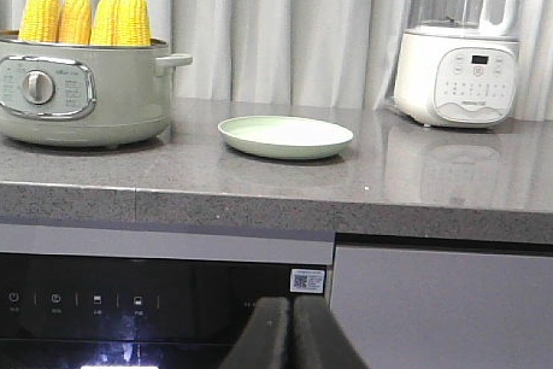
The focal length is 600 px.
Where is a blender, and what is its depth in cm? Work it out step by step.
Pixel: (465, 23)
Edges: (406, 18), (517, 30)
Size in the image = √((517 - 406)² + (30 - 18)²) = 112 px
Actual size ≈ 21.3 cm
Depth = focal length · actual size / size in the image = 600 · 21.3 / 112 = 114.1 cm
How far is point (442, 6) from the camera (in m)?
1.15
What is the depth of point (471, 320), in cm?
73.0
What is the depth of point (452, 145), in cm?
98.6
